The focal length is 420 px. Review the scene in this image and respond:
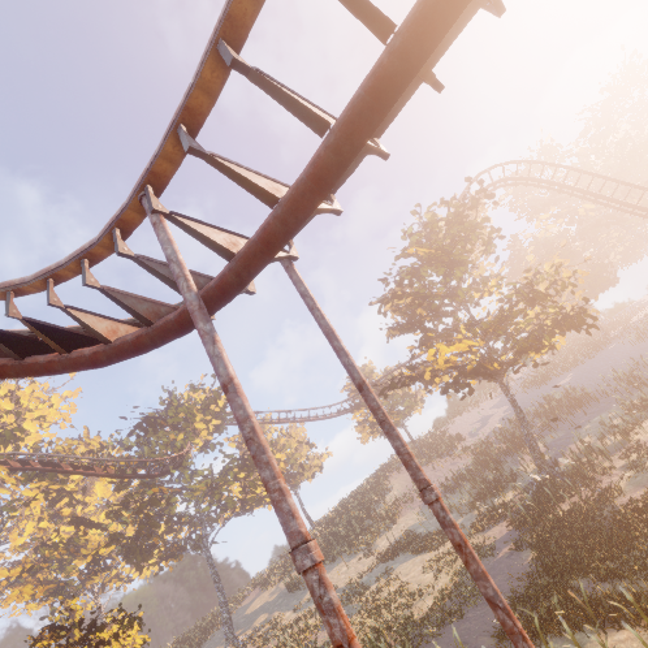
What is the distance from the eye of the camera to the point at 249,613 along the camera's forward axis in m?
35.3

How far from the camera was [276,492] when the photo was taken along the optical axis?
294 cm

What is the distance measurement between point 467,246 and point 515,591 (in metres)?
16.4

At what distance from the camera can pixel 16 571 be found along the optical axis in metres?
31.9

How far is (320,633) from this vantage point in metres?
21.8

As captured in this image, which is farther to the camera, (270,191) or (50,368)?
(50,368)

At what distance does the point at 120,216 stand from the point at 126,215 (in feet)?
0.24

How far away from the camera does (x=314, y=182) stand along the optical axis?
4.18m

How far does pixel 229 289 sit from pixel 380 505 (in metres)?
40.3

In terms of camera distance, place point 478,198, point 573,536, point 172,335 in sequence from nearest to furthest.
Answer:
point 172,335 → point 573,536 → point 478,198

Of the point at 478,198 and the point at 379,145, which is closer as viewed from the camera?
the point at 379,145

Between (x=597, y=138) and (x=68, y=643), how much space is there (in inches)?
2643

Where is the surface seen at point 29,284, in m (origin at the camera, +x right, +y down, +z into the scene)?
(-3.97, -0.53, 5.41)

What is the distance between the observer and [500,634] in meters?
12.4

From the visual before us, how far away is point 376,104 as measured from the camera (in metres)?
3.75

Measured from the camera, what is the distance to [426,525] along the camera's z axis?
2874cm

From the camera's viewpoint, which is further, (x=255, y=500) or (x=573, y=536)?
(x=255, y=500)

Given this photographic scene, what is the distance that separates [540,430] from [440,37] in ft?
112

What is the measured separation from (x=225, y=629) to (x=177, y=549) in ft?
28.1

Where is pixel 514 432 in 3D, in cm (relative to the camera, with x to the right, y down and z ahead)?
(1558, 899, 3488)

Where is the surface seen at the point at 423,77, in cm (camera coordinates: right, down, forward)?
(98, -246, 431)

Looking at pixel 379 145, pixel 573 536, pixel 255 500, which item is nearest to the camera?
pixel 379 145

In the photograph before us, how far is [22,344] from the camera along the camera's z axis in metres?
6.42
